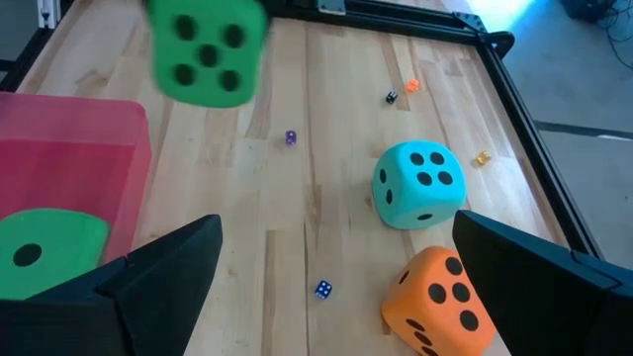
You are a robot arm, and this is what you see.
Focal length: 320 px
Jaw opening for the teal die at [418, 184], in cm? Just the number.
10.4
I'm wondering how far the teal die at [418, 184] is from the pink tray at [75, 153]. Give it in cm. Just the number.
38.5
Estimate how far from the lens the green die at [210, 31] is. Give it in cm. Just the number.
22.9
